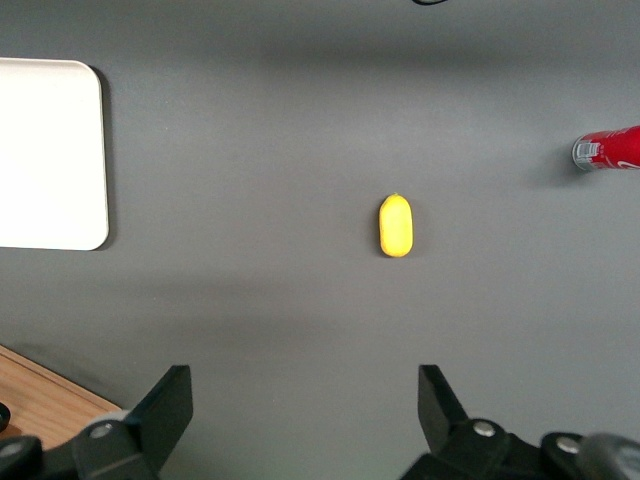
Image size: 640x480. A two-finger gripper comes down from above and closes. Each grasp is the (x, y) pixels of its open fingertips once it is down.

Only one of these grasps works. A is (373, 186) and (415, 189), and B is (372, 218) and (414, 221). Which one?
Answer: B

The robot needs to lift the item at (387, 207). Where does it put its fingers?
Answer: [[371, 225], [415, 224]]

